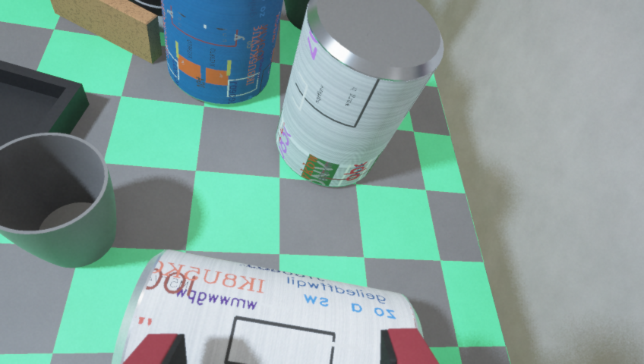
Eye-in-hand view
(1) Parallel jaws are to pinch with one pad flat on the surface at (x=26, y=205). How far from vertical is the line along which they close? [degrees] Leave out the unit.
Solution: 82
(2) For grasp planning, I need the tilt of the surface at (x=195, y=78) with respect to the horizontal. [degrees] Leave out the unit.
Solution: 90
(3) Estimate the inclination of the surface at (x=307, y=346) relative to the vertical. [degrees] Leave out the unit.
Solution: 79
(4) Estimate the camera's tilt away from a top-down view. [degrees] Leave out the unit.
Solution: 34
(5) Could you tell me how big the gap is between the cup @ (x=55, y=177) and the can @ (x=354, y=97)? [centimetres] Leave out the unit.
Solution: 10.2
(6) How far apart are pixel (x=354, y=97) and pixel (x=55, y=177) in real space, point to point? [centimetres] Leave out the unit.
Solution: 15.7
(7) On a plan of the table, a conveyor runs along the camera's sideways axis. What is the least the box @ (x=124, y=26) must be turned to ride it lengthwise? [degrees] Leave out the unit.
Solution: 24
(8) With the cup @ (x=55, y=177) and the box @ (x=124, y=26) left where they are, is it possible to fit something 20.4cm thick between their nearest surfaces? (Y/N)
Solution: N
